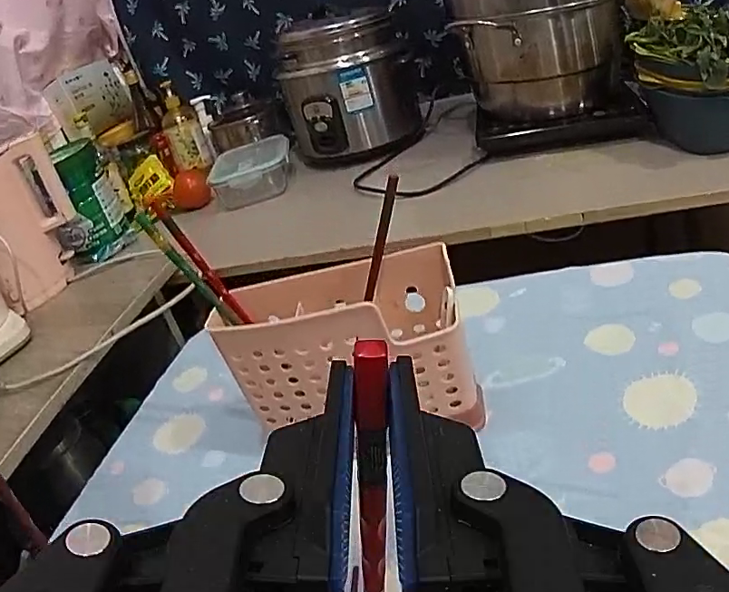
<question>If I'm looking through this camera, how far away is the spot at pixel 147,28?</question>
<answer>Somewhere near 120.5 cm.</answer>
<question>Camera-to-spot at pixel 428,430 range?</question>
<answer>I'd say 9.5 cm.</answer>
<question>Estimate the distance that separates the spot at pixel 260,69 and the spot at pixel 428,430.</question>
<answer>Just about 129.8 cm.</answer>
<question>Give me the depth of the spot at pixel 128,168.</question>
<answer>It's roughly 108.6 cm from the lens.</answer>
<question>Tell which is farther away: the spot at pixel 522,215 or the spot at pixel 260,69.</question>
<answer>Farther: the spot at pixel 260,69</answer>
